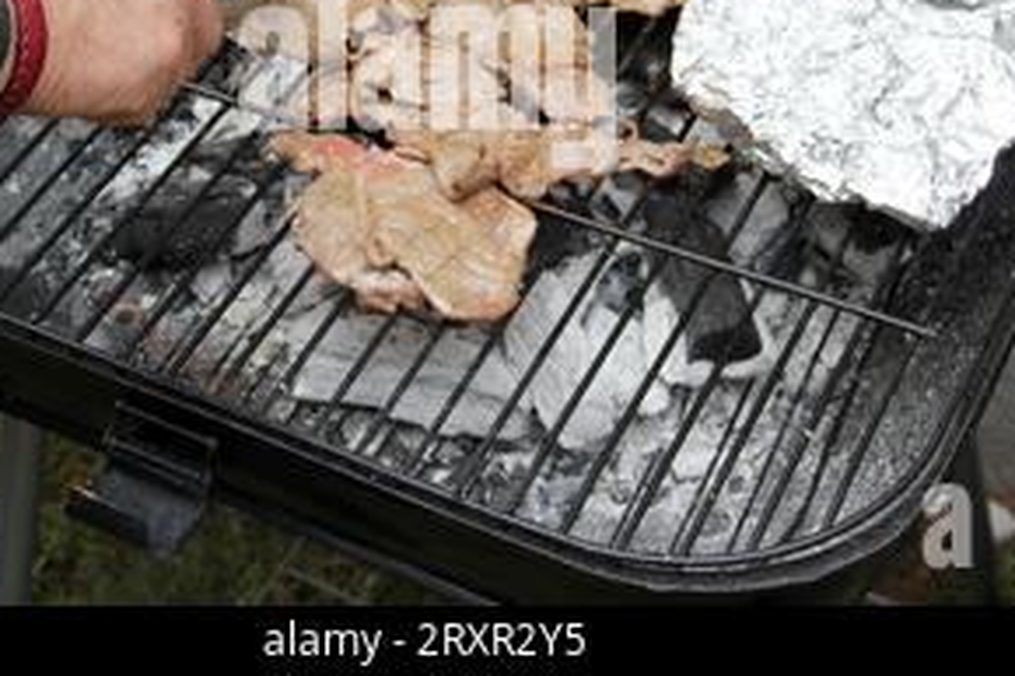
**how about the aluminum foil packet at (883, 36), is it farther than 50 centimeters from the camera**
Yes

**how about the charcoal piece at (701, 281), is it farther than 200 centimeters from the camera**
No

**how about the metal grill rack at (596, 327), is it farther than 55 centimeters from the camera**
Yes

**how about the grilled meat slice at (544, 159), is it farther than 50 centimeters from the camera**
Yes

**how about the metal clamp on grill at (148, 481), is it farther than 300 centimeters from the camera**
No

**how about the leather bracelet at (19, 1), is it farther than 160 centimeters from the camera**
No

